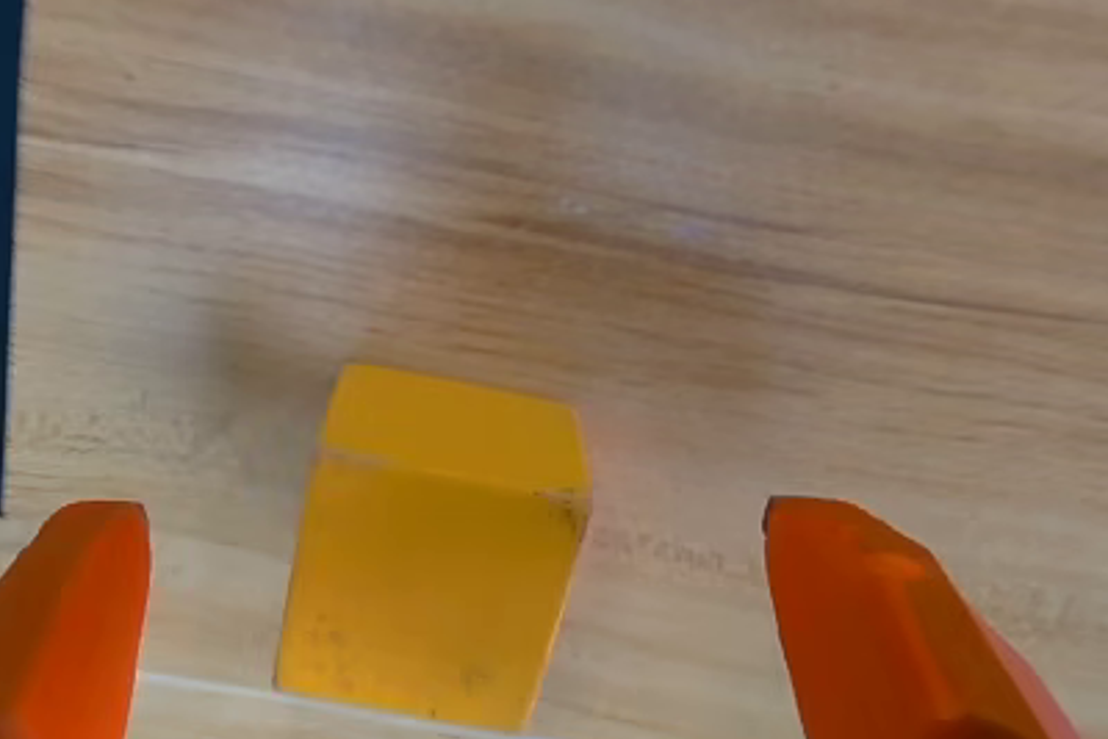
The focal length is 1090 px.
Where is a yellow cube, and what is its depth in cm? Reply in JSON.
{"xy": [444, 530], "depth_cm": 14.7}
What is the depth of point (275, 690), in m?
0.207
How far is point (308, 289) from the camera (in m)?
0.175
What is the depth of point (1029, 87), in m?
0.159
